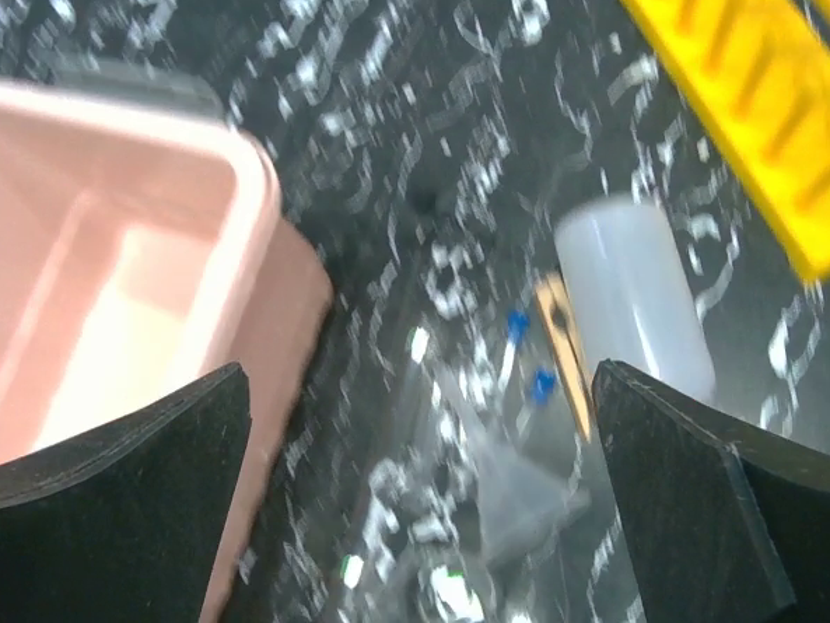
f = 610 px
### Moving the yellow tube rack @ (816, 107) the greatest distance sideways to touch a side border, which border, left or right, would it touch?
left

### Which way, right or left, should a helper shove the translucent white bottle @ (636, 294), as seen by the camera, so the gap between it and the gripper grows?
right

